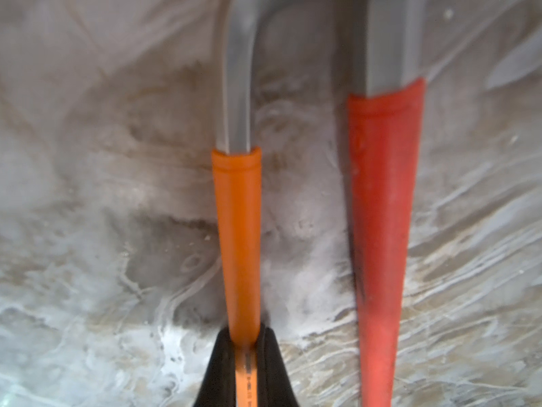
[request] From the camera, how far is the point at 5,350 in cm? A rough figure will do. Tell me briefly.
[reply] Looks like 8cm.
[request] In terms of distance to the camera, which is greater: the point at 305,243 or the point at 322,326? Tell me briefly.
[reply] The point at 322,326 sits farther back.
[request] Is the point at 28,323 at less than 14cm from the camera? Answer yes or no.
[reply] Yes.
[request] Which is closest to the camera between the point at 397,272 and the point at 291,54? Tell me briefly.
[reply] That would be the point at 291,54.
